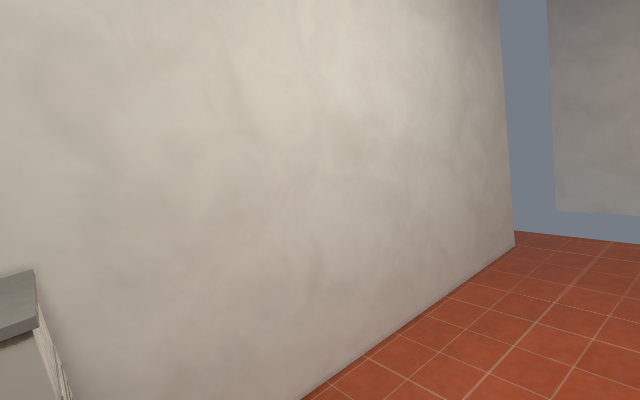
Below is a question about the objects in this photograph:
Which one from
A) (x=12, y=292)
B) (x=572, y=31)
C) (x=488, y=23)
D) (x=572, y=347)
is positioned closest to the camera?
(x=12, y=292)

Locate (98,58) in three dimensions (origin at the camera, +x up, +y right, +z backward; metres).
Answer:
(0.520, -0.814, -1.363)

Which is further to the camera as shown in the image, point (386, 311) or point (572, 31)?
point (572, 31)

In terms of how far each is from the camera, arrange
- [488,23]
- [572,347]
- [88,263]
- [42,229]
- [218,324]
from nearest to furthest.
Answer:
[42,229], [88,263], [218,324], [572,347], [488,23]

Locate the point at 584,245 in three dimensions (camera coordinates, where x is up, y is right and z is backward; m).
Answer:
(-0.404, 2.347, -3.292)

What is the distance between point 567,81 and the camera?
3908 mm

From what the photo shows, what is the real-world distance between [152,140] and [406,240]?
5.607 ft

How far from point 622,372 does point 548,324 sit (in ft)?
1.569

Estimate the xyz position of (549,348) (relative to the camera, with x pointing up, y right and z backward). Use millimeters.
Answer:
(-835, 1291, -2086)

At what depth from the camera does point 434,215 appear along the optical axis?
2.708m

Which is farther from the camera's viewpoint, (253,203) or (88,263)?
(253,203)

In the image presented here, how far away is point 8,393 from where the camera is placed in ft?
2.695

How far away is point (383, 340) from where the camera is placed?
2426 millimetres

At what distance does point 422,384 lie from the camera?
6.505 ft

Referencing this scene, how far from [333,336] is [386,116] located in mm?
1374

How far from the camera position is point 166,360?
1.571 m

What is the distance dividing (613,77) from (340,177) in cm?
329.2

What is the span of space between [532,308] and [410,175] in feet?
3.968

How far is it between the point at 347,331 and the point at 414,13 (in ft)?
6.841

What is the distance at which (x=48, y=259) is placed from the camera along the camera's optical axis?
4.269ft

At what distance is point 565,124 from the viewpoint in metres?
4.023

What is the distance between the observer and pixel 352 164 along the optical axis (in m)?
2.177

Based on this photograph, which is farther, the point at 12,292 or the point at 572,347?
the point at 572,347
